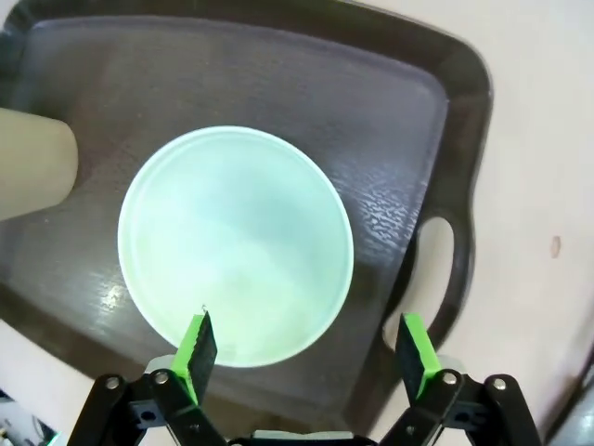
The distance between the lens and the spot at pixel <286, 121> is 19.1 centimetres.
The distance between the lens and the spot at pixel <301, 338> is 15.5 centimetres.
The distance between the lens and the spot at pixel <240, 72> is 18.8 centimetres.
The distance between the lens and the spot at pixel <86, 416> is 7.4 centimetres.
The distance between the lens and the spot at pixel <399, 118> is 18.5 centimetres.
